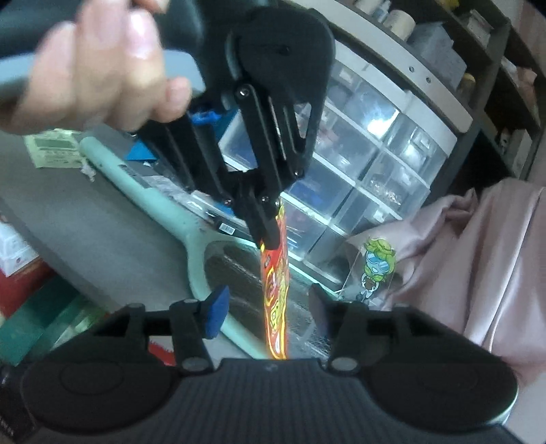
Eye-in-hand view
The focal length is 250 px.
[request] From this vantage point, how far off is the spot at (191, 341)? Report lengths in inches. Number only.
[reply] 2.6
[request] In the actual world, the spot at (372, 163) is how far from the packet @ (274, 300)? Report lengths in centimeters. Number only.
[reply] 32.9
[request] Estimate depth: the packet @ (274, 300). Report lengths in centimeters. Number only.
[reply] 18.2
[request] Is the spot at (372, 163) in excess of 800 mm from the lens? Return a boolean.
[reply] False
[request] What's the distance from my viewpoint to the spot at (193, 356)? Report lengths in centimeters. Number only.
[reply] 5.8
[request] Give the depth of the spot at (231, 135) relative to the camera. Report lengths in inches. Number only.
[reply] 15.8
